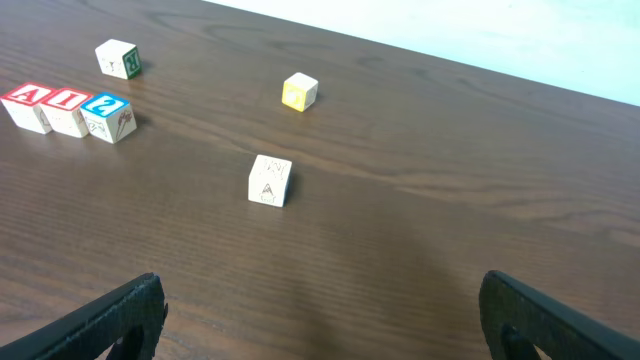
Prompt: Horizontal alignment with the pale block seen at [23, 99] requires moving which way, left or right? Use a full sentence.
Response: Measured against the claw, the pale block seen at [23, 99] lies left.

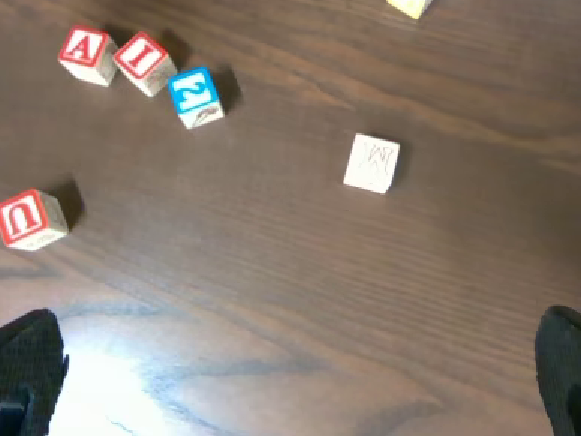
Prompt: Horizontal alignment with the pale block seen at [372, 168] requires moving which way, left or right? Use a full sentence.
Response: Measured against the claw, the pale block seen at [372, 168] lies right.

